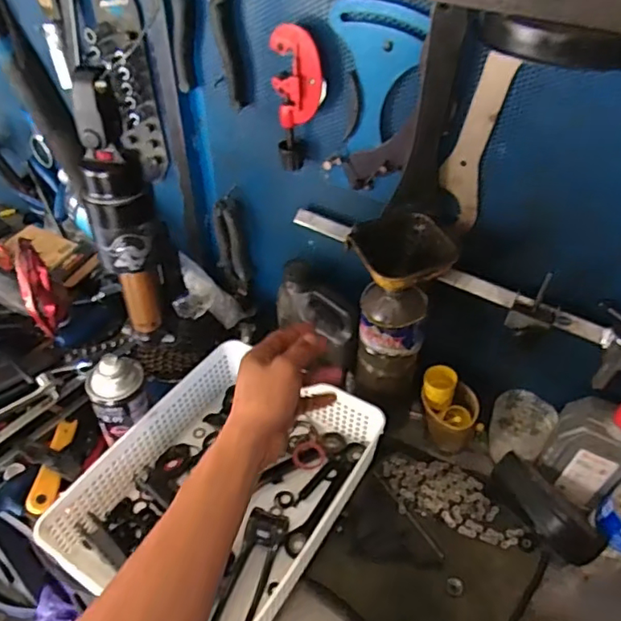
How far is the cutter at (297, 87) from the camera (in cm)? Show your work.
Edge pixels: (285, 22), (301, 168)
Real size parallel to the image plane ≈ 15.4 cm
Size in the image = √((301 - 285)² + (168 - 22)²) = 147 px
Focal length ≈ 560 px
Depth = focal length · real size / size in the image = 560 · 15.4 / 147 = 58.7 cm
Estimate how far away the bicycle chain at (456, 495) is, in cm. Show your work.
Edge pixels: (381, 469), (529, 532)
Real size parallel to the image plane ≈ 19.8 cm
Size in the image = √((529 - 381)² + (532 - 469)²) = 161 px
Depth = focal length · real size / size in the image = 560 · 19.8 / 161 = 68.9 cm
